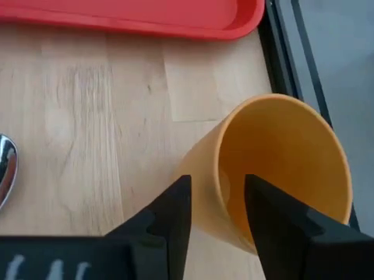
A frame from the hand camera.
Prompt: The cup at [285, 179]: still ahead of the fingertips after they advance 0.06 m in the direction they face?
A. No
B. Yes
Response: A. No

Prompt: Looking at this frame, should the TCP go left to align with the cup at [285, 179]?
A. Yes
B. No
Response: B. No

